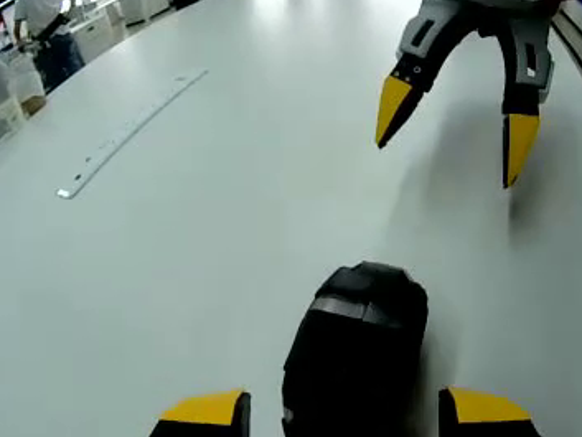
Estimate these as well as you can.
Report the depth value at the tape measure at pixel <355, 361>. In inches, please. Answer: Roughly 4.2 inches from the viewpoint.
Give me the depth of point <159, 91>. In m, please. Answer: About 0.532 meters.
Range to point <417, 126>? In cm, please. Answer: 33.3 centimeters from the camera.
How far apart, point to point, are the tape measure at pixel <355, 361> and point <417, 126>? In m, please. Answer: About 0.290 meters, straight-line.
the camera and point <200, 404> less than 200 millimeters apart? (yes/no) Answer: Yes.
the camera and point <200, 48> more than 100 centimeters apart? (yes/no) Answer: No.
